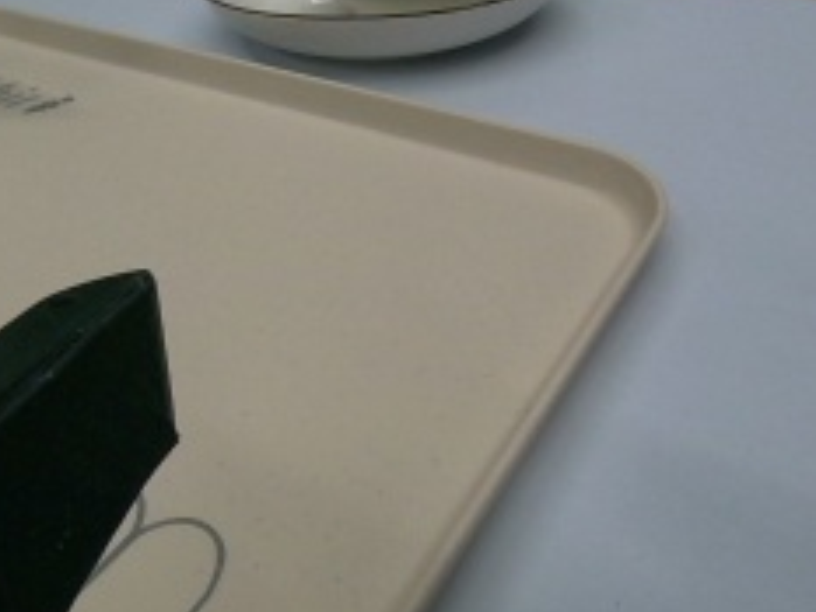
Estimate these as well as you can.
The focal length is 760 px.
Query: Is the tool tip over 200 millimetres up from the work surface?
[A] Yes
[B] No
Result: [B] No
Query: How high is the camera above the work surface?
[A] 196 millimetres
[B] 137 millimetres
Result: [B] 137 millimetres
